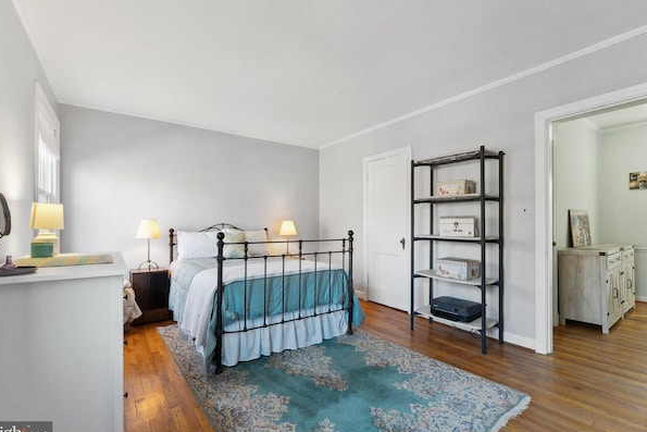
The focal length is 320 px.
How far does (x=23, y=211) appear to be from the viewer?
2279 millimetres

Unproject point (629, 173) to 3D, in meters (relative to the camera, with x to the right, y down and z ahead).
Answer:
(4.59, -0.64, 4.78)

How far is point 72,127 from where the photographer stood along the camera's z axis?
376 cm

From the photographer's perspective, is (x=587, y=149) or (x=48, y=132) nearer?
(x=48, y=132)

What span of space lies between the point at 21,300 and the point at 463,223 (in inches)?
129

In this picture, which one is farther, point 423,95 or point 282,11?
point 423,95

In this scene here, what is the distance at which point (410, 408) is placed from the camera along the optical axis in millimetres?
2011

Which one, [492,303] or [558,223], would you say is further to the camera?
[558,223]

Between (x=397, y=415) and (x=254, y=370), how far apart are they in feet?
3.74

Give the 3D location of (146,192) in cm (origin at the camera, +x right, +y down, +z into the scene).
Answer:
(-230, -31, 416)

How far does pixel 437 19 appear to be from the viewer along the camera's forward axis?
216 cm

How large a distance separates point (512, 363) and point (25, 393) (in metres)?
3.09

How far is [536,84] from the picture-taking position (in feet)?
9.38

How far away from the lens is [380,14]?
6.95ft

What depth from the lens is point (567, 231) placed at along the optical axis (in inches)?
159

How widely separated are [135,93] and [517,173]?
3.98 m

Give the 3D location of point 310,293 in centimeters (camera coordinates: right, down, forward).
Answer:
(-12, 73, 304)

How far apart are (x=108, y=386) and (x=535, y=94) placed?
3690mm

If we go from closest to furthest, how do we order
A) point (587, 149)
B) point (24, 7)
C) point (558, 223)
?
1. point (24, 7)
2. point (558, 223)
3. point (587, 149)

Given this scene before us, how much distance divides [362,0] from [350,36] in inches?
15.1

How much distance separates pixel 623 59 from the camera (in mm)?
2380

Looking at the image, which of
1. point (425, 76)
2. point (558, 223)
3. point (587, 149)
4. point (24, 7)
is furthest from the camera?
point (587, 149)

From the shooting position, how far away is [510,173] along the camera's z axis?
3060mm
